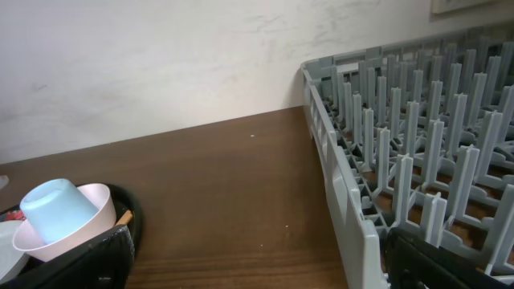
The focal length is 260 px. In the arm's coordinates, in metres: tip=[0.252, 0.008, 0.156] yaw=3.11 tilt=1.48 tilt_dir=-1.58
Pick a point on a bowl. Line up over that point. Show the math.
Bowl: pixel (29, 244)
Spot straight below the gripper: below the picture
Gap right in the picture ≈ -0.321 m
Gap up in the picture ≈ 0.150 m
Picture right, in the arm's axes = (cos(yaw), sin(yaw)) = (cos(3.11), sin(3.11)) = (-1.000, 0.032)
Picture up, in the arm's axes = (-sin(yaw), cos(yaw)) = (-0.032, -1.000)
Move = gap right · picture right + gap up · picture up = -0.321 · (-1.000, 0.032) + 0.150 · (-0.032, -1.000) = (0.316, -0.160) m
Target = tip + move = (0.252, 0.008) + (0.316, -0.160) = (0.568, -0.152) m
Length of the move = √(0.316² + (-0.160)²) = 0.354 m
Lined up before moving (within 0.02 m)? 0.354 ≥ 0.02, so no
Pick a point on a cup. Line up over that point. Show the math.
Cup: pixel (58, 209)
Spot straight below the gripper: below the picture
Gap right in the picture ≈ -0.277 m
Gap up in the picture ≈ 0.172 m
Picture right, in the arm's axes = (cos(yaw), sin(yaw)) = (cos(3.11), sin(3.11)) = (-1.000, 0.032)
Picture up, in the arm's axes = (-sin(yaw), cos(yaw)) = (-0.032, -1.000)
Move = gap right · picture right + gap up · picture up = -0.277 · (-1.000, 0.032) + 0.172 · (-0.032, -1.000) = (0.271, -0.181) m
Target = tip + move = (0.252, 0.008) + (0.271, -0.181) = (0.523, -0.173) m
Length of the move = √(0.271² + (-0.181)²) = 0.326 m
Lined up before moving (within 0.02 m)? 0.326 ≥ 0.02, so no
